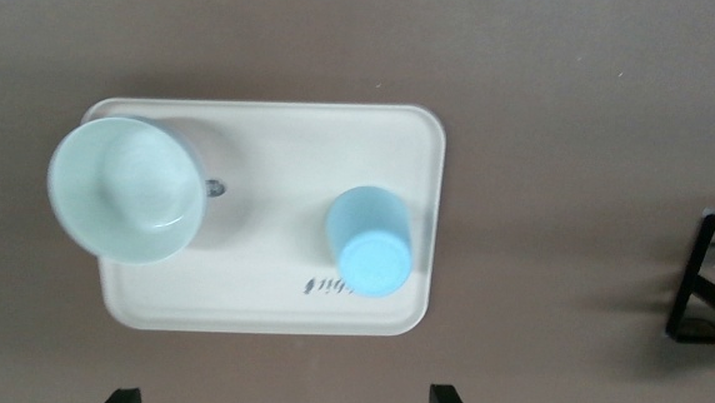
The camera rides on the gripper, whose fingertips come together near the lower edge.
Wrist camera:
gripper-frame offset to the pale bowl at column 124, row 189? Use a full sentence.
The gripper-frame move from the fingertips to the pale bowl is 15.4 cm left, 5.9 cm up and 24.9 cm forward.
